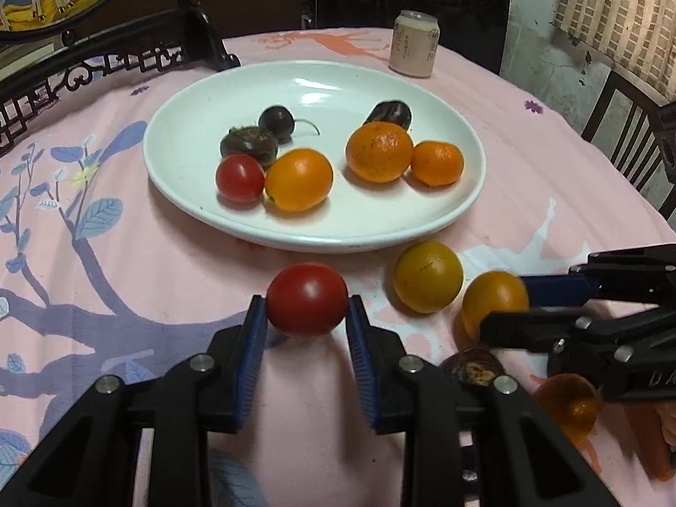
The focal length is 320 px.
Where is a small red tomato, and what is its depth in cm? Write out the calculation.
Position in the image: (238, 179)
Edges: (240, 153), (240, 207)
Size in the image = 207 − 153 = 54 px
Actual size ≈ 3.1 cm
Depth = focal length × actual size ÷ size in the image = 320 × 3.1 ÷ 54 = 18.4 cm
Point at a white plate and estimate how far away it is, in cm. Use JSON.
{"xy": [201, 209], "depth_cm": 14.7}
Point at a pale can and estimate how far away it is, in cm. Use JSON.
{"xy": [414, 43], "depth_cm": 35.8}
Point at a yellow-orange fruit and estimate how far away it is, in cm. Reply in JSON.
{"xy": [427, 277], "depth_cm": 14.0}
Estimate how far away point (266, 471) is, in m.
0.101
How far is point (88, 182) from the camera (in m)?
0.215
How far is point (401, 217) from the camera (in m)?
0.193
